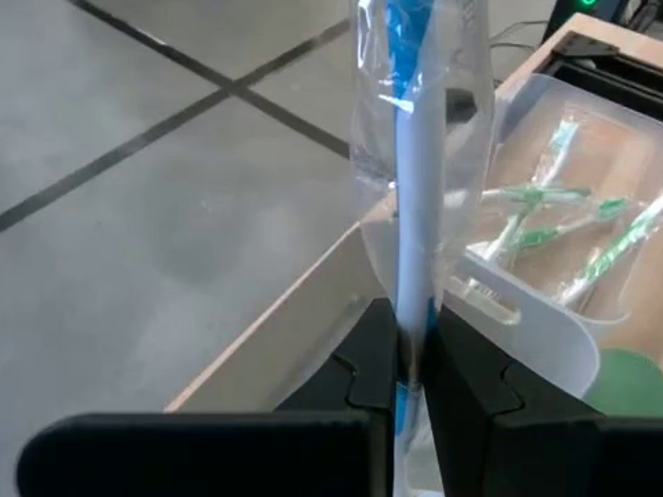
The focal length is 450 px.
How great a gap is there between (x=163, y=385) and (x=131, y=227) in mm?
564

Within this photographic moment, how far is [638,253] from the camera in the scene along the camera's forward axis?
317 mm

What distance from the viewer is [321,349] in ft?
0.90

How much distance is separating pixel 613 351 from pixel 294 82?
195.7 centimetres

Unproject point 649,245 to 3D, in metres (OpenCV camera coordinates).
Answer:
(0.253, -0.003, 0.333)

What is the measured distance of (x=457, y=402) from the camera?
6.9cm

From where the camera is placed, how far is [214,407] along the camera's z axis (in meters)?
0.21

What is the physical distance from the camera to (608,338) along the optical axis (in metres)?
0.29

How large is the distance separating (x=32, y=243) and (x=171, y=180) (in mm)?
455

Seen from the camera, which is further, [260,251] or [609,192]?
[260,251]

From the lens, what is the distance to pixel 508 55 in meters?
2.14

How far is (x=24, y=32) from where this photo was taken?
2.24 meters

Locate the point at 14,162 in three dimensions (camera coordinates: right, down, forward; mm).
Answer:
(-1113, -304, 1664)

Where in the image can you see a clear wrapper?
(410, 164)

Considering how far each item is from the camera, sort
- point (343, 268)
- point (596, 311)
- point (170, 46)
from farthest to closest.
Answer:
point (170, 46) > point (596, 311) > point (343, 268)

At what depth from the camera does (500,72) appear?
205.8 centimetres

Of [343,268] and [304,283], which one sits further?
[343,268]

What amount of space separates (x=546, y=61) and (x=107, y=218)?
1.40 metres
